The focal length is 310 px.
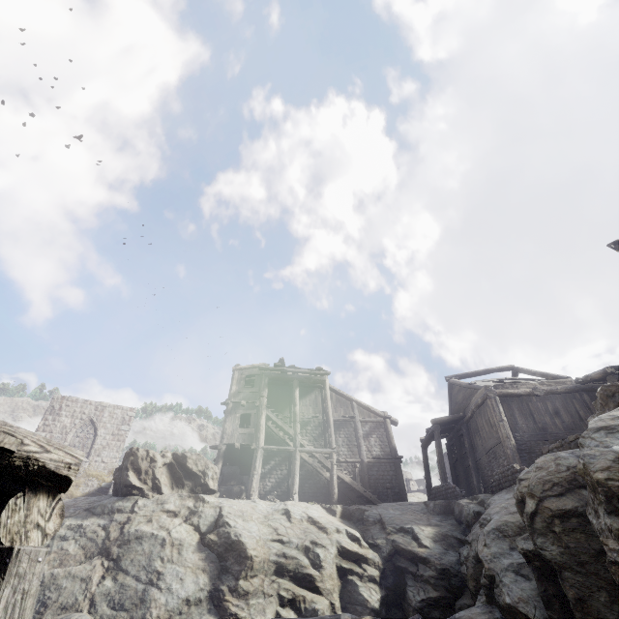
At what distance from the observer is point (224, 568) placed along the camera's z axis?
1080cm

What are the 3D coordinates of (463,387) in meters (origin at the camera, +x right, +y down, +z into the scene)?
(10.68, 5.39, 21.42)

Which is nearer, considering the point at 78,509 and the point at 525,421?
the point at 78,509

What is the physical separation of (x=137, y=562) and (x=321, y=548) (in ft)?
22.2

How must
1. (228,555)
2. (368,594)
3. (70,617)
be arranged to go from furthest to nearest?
(368,594) > (228,555) > (70,617)

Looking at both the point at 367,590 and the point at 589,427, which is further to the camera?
the point at 367,590

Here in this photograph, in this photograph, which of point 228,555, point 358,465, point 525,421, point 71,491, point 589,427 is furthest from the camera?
point 71,491

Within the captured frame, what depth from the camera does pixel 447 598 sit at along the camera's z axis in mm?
11516

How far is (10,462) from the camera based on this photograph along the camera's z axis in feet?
10.7

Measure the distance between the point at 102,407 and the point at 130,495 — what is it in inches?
624

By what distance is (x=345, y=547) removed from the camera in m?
13.0

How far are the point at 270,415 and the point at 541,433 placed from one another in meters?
15.4

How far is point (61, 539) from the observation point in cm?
1171

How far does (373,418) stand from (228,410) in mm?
10960

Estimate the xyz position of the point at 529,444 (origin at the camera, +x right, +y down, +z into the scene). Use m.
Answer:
(11.40, 6.99, 16.03)

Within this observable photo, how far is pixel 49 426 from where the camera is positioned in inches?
920

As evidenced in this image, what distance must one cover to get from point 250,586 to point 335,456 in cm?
991

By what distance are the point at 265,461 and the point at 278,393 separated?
16.3 feet

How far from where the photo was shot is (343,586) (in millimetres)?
12289

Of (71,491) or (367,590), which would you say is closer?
(367,590)

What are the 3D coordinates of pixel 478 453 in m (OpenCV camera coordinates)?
(10.57, 9.00, 19.39)

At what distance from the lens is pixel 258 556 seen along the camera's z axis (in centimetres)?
1107

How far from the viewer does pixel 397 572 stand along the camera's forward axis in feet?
43.1
